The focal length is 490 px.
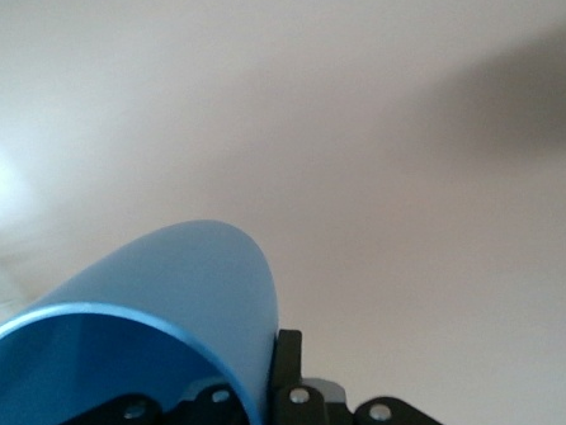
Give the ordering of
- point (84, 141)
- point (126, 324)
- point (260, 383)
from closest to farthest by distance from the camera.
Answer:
point (260, 383) → point (126, 324) → point (84, 141)

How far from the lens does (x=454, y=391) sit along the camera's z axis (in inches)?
19.78

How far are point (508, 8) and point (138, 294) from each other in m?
0.27

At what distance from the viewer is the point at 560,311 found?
384 millimetres

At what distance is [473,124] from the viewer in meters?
0.33

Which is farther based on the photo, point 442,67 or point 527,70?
point 442,67

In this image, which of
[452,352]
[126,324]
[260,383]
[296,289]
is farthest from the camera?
[296,289]

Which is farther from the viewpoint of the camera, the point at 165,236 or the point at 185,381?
the point at 185,381

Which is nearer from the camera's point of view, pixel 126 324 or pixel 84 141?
pixel 126 324

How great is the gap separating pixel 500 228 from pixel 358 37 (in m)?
0.18

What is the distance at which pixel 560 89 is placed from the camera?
289mm

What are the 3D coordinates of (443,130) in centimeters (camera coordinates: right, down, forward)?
(11.5, -5.9, 34.3)

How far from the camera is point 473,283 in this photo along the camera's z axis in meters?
0.41

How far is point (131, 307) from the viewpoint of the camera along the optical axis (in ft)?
0.38

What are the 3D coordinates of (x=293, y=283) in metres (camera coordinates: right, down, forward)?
(0.012, 0.075, 0.530)

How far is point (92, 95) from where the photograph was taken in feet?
1.69

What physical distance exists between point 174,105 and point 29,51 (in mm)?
192

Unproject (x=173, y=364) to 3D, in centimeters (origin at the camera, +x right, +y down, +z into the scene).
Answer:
(-4.3, 5.9, 19.8)

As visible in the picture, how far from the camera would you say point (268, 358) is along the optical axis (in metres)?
0.14

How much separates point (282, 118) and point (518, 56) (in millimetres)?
189

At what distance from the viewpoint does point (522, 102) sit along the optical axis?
0.30m

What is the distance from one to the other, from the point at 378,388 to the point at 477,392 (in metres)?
0.12

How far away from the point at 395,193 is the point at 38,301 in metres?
0.31
